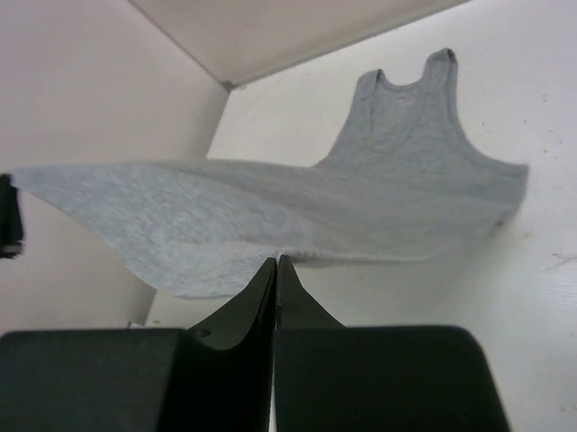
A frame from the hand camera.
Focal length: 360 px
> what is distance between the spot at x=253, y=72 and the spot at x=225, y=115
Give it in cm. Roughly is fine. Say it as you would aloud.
Fifteen centimetres
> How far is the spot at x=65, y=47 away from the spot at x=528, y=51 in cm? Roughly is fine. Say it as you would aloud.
Eighty-nine centimetres
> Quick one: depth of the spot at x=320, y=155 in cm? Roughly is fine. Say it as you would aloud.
Sixty-nine centimetres
